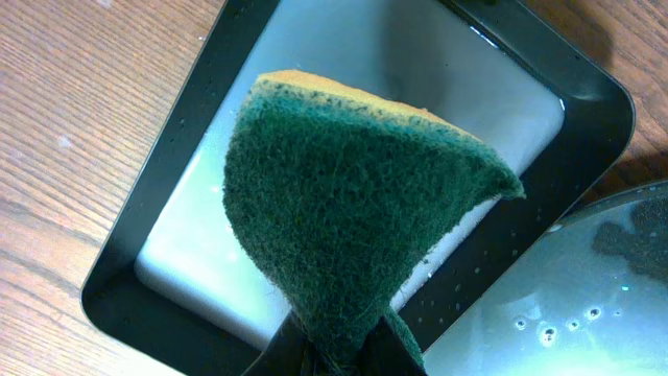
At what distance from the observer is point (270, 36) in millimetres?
184

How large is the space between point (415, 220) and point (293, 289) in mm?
29

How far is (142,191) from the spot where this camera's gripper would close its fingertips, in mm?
137

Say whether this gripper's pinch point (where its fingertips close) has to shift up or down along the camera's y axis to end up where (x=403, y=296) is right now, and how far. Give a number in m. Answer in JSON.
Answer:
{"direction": "down", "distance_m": 0.040}

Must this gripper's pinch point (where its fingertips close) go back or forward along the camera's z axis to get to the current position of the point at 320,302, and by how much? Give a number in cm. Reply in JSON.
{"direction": "back", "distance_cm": 2.5}

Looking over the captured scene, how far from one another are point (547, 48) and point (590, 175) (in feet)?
0.215

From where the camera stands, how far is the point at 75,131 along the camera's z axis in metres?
0.205

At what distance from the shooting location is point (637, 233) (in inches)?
8.26

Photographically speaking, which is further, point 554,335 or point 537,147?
point 554,335

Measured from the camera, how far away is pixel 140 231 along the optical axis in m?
0.208

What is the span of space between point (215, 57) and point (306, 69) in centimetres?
5.0

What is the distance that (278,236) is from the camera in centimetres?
7.1

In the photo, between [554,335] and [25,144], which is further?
[554,335]

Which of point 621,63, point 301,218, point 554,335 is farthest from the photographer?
point 554,335

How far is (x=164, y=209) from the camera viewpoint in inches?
8.57

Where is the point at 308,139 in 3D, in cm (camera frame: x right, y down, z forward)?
(-0.5, -0.9, 6.5)

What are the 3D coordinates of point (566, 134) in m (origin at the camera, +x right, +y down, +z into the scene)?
(0.129, -0.031, 0.188)

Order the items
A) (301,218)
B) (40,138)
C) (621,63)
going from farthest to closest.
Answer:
(40,138) → (621,63) → (301,218)

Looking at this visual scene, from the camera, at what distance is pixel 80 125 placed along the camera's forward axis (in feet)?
0.670

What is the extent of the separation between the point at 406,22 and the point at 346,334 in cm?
16.5

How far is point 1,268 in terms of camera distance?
239 mm

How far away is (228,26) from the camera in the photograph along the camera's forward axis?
15.3 centimetres

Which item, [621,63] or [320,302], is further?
[621,63]

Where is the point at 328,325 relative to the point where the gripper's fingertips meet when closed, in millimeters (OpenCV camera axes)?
(-1, -5, -25)

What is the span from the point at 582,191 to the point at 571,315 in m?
0.117

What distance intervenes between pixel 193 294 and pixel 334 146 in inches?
8.52

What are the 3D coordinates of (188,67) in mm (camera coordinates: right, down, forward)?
(-84, -69, 191)
